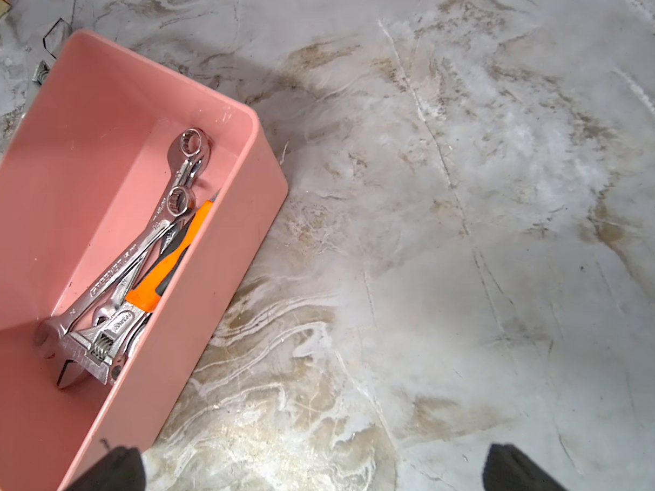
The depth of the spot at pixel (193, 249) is 18.5 centimeters.
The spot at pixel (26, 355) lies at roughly 27.4 centimeters from the camera.
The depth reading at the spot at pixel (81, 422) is 24.5 centimeters.
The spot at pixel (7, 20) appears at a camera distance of 37.9 centimeters.
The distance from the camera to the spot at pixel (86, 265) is 29.5 centimeters.
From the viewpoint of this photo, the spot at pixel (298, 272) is 25.9 centimeters away.
